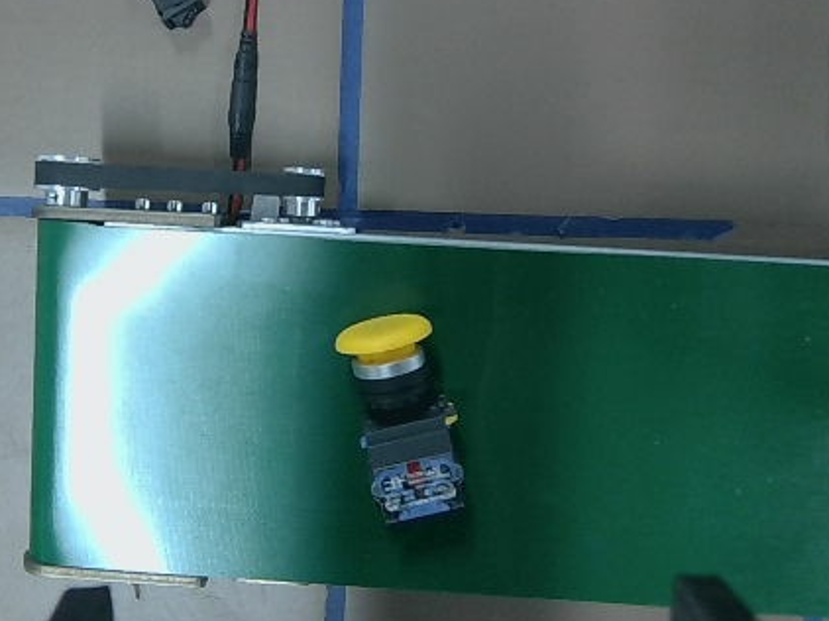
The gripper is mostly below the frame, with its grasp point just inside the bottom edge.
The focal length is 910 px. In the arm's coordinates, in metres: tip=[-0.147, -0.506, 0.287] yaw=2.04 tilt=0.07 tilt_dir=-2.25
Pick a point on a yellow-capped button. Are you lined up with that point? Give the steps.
Yellow-capped button: at (389, 338)
Spot straight below the gripper: (364, 391)
Gap right in the picture ≈ 0.011 m
Gap up in the picture ≈ 0.021 m
Picture right, in the arm's axes = (cos(yaw), sin(yaw)) = (cos(2.04), sin(2.04)) = (-0.452, 0.892)
Picture up, in the arm's axes = (-sin(yaw), cos(yaw)) = (-0.892, -0.452)
Move = gap right * picture right + gap up * picture up = 0.011 * (-0.452, 0.892) + 0.021 * (-0.892, -0.452) = (-0.024, 0.000) m
Goal = tip + move = (-0.147, -0.506) + (-0.024, 0.000) = (-0.171, -0.506) m
Length of the move = sqrt((-0.024)^2 + 0.000^2) = 0.024 m
Lined up (within 0.02 m)? 0.024 >= 0.02, so no
